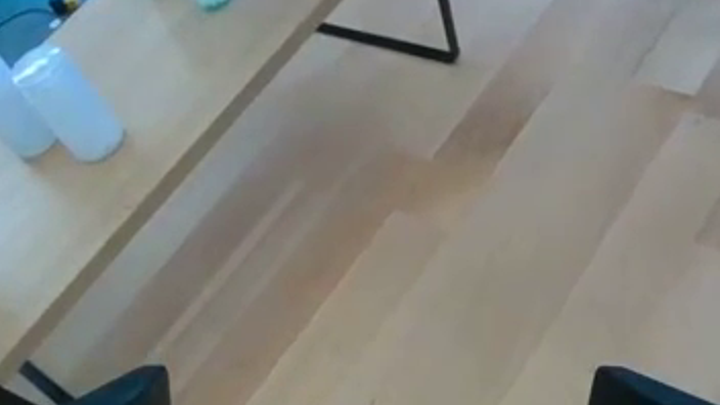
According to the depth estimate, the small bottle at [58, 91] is 35.3 cm from the camera.
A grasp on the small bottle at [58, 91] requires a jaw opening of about 3.3 cm.
